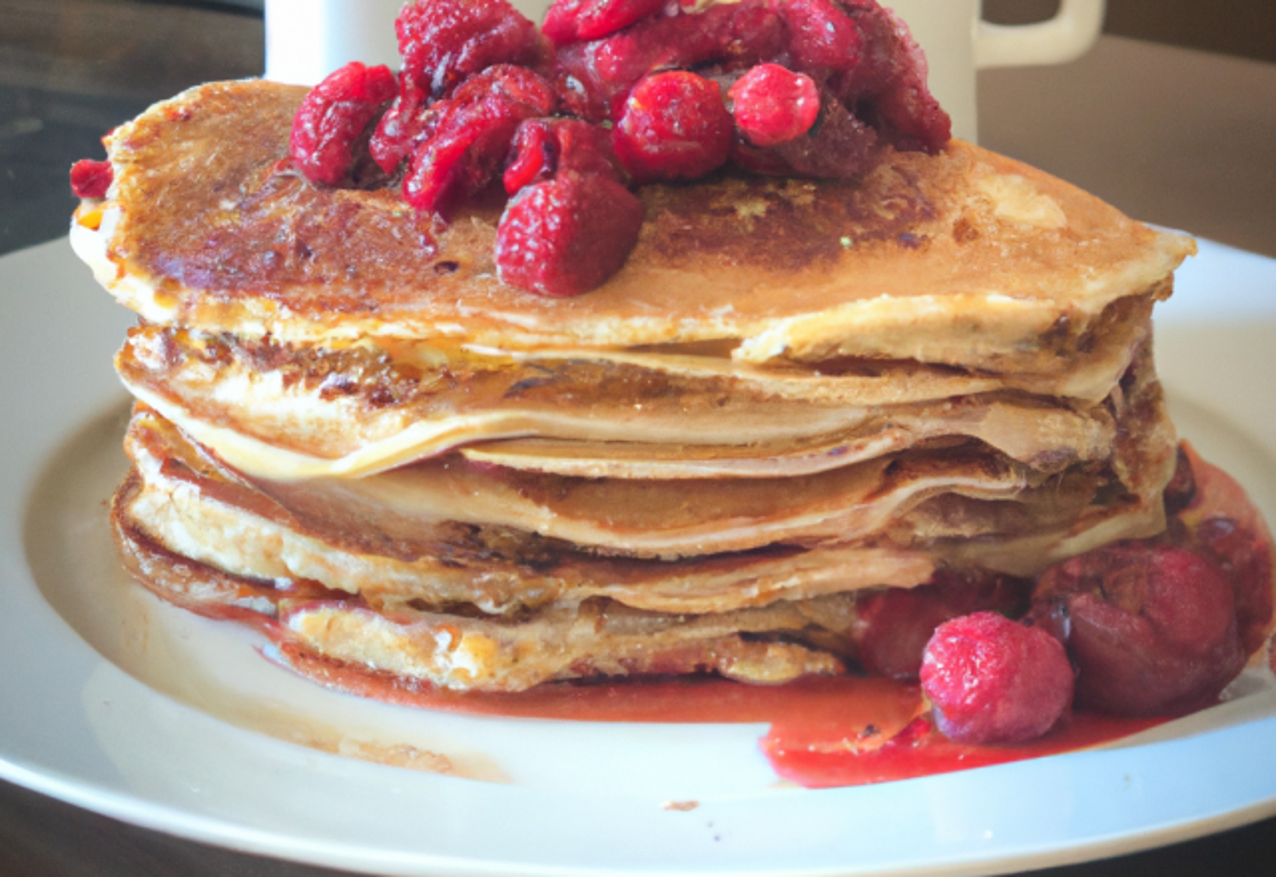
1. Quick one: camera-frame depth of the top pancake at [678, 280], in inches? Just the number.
7.0
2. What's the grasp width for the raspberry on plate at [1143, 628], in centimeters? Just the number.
2.5
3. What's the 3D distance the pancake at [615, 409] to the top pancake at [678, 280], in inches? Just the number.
0.6
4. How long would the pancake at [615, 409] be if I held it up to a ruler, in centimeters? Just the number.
11.8
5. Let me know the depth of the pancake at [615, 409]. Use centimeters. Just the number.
17.7
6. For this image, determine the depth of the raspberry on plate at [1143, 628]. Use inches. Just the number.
7.2
